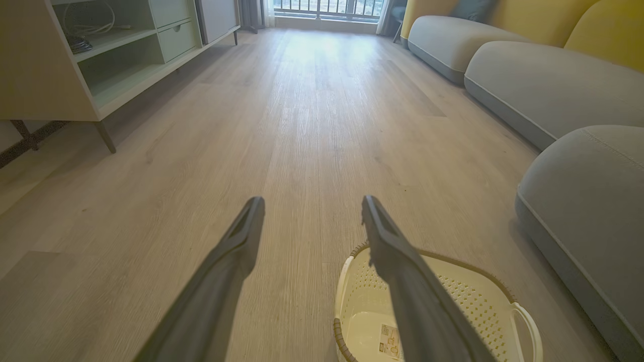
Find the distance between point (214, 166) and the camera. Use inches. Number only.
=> 36.2
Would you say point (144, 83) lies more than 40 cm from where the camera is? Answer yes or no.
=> yes
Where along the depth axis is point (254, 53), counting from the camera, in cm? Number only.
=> 221.7
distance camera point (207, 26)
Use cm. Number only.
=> 158.1
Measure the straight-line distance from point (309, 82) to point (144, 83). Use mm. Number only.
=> 982
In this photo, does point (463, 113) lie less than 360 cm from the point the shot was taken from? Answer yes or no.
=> yes
